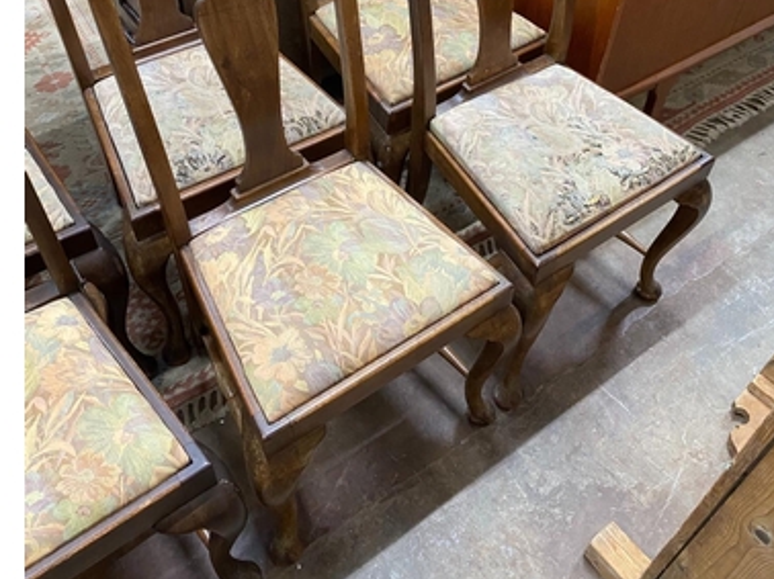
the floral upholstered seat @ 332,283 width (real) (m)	0.35
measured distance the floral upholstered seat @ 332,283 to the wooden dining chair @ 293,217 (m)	0.13
